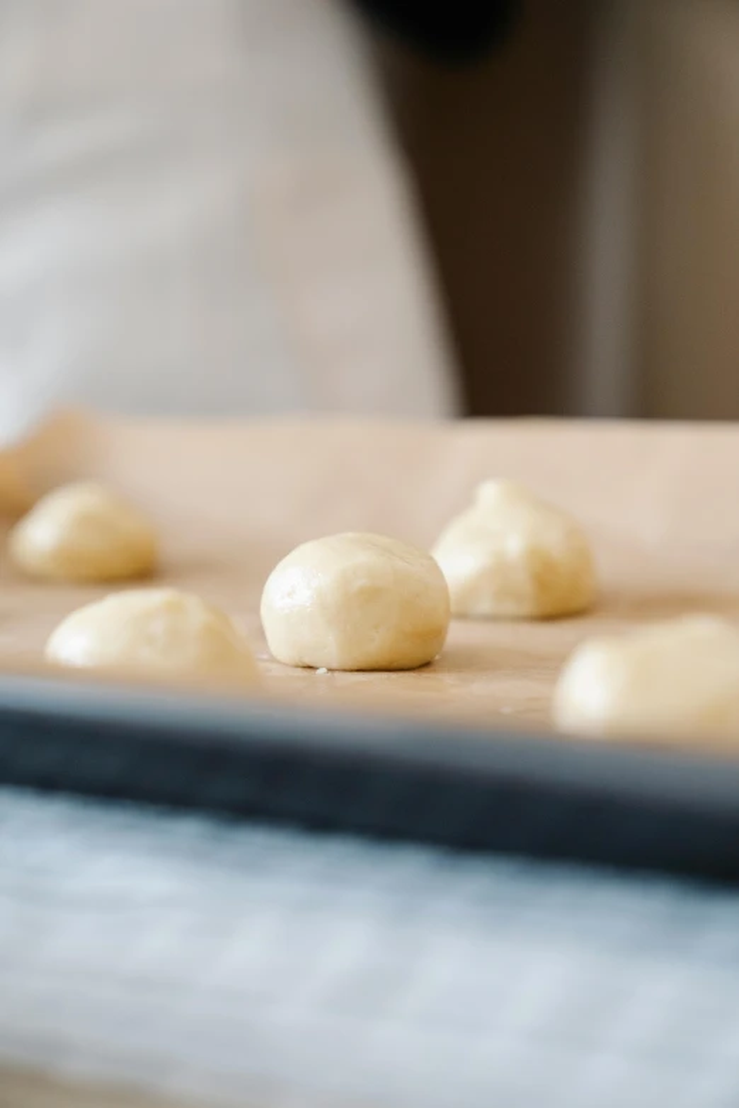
The length of the dough ball at <153, 637> is about 4.0 cm.
Looking through the camera, the dough ball at <153, 637> is about 42.5 cm away.
